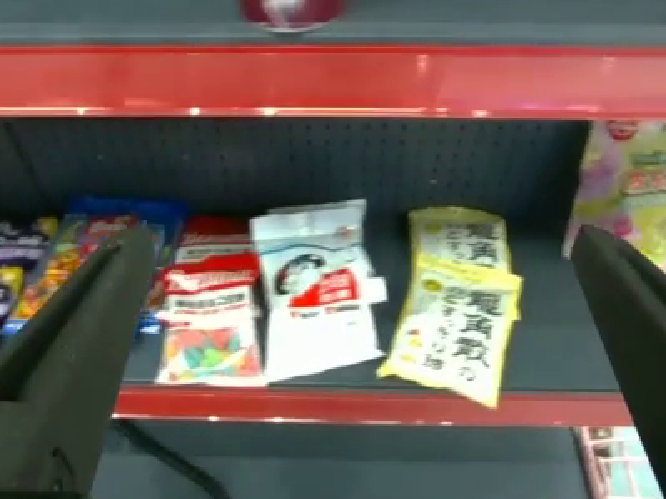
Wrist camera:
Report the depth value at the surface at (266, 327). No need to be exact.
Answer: 26 inches.
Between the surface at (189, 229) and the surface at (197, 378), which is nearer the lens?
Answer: The surface at (197, 378).
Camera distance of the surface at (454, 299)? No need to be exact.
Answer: 27 inches.
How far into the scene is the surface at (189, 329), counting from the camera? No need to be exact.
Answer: 26 inches.
